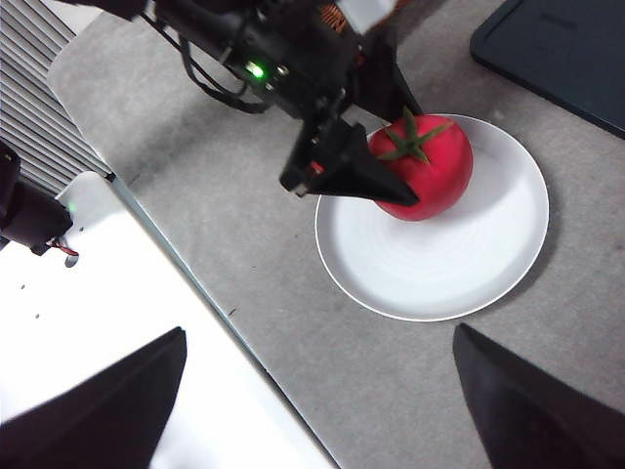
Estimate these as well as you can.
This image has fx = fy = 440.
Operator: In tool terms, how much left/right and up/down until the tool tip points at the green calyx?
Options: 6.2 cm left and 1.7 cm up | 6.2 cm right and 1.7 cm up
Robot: 6.2 cm right and 1.7 cm up
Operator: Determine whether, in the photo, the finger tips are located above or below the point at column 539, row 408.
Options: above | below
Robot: above
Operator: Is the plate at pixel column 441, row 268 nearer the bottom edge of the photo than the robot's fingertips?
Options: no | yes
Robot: no
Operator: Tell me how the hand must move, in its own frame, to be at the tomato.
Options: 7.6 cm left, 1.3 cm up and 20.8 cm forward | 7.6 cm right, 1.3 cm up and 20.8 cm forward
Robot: 7.6 cm right, 1.3 cm up and 20.8 cm forward
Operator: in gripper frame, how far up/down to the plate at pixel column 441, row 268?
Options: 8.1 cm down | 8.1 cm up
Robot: 8.1 cm down
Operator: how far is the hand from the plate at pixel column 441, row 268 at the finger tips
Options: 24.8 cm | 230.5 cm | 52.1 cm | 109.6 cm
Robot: 24.8 cm
